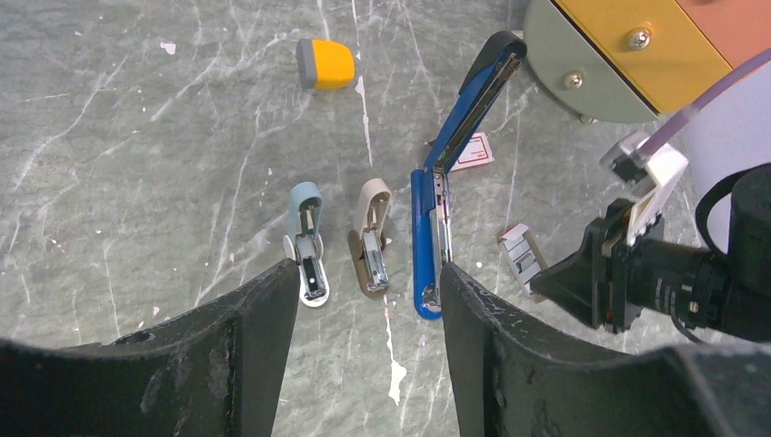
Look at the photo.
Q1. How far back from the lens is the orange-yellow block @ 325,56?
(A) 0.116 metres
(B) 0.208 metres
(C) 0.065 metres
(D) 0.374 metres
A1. D

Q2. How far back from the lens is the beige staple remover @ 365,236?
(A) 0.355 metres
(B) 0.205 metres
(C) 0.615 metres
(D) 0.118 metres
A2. A

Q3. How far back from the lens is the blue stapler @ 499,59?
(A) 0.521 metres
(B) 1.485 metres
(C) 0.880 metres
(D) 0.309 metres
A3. D

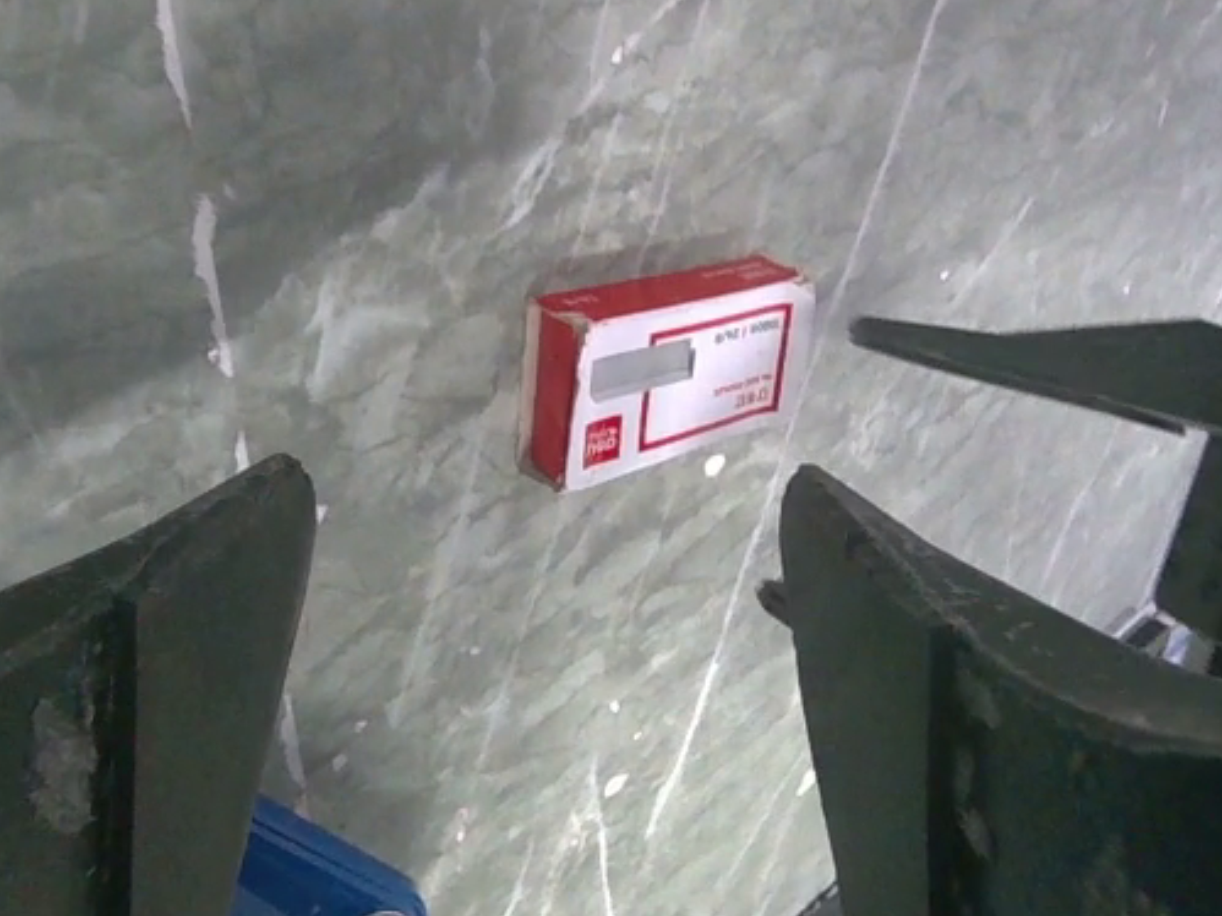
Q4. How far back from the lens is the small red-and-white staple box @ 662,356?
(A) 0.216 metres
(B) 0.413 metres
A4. A

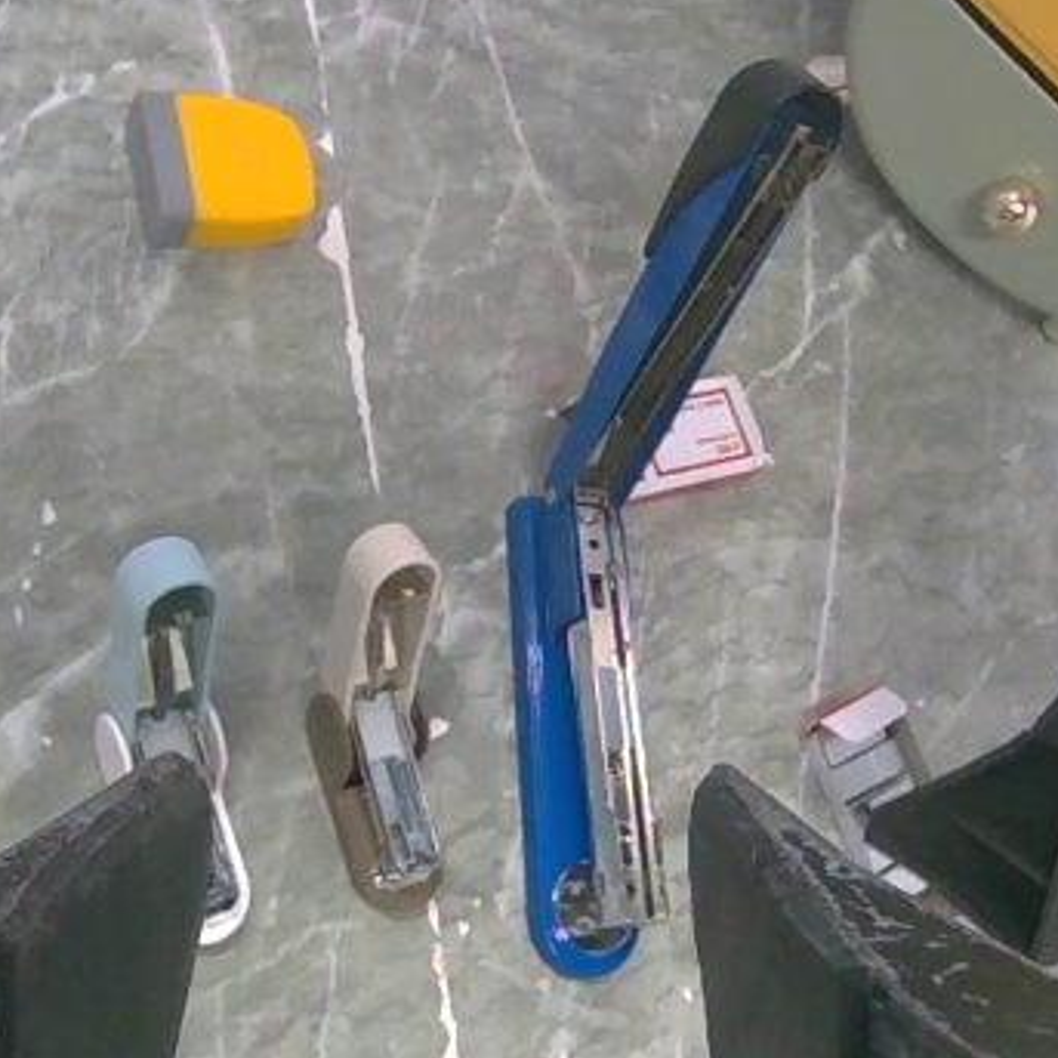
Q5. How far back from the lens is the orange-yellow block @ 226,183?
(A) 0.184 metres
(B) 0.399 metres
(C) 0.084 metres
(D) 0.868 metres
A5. B

